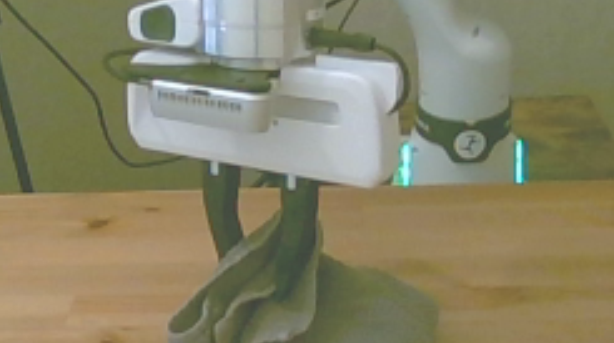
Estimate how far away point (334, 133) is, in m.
0.63
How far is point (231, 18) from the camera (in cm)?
60.8
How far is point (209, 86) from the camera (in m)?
0.67
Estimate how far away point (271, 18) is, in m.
0.61
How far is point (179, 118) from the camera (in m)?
0.68
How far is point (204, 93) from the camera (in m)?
0.67
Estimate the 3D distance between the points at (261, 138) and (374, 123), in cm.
8.3
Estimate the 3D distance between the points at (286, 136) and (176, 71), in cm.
9.4
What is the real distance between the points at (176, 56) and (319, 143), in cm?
11.3
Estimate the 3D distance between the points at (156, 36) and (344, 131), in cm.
14.2
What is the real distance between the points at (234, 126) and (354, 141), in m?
0.09
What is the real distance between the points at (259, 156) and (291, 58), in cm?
7.1
